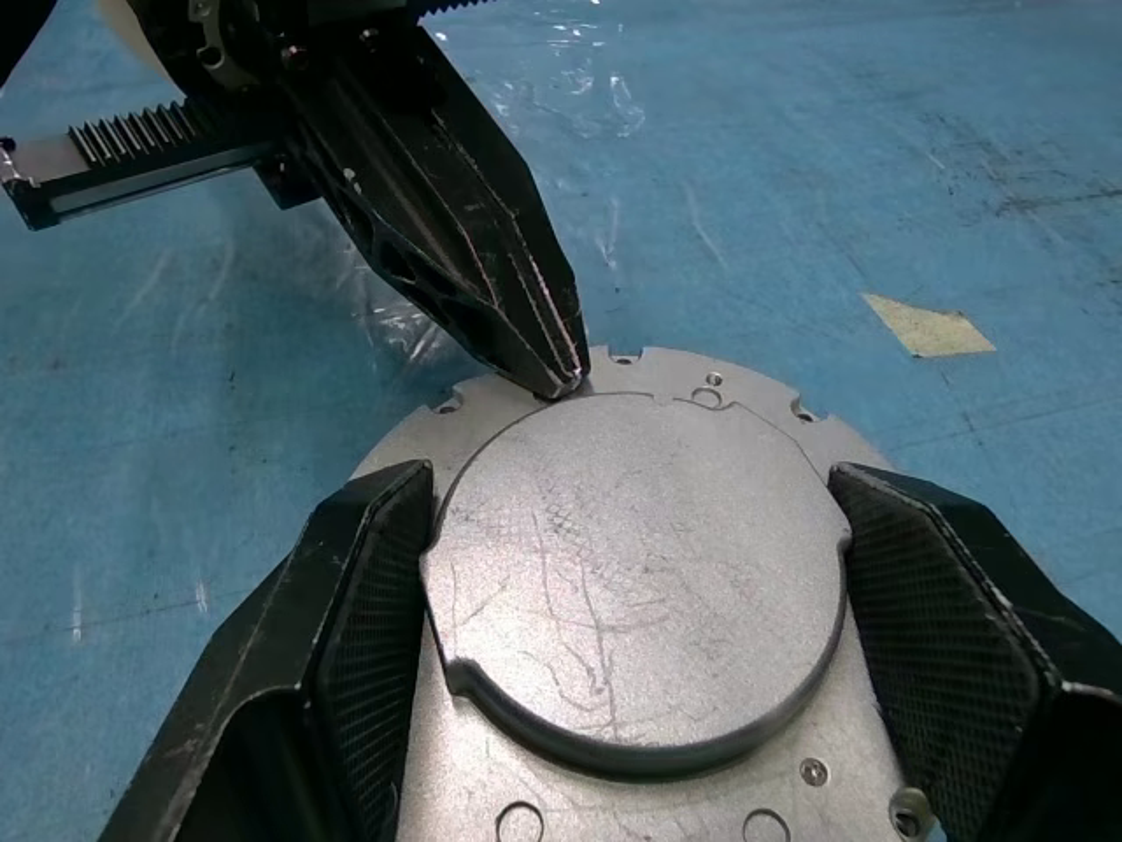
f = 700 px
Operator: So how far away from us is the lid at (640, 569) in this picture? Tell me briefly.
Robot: Measured from the camera, the lid at (640, 569) is 0.085m away.
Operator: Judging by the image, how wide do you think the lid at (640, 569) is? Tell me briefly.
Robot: The physical width of the lid at (640, 569) comes out to 0.050m.
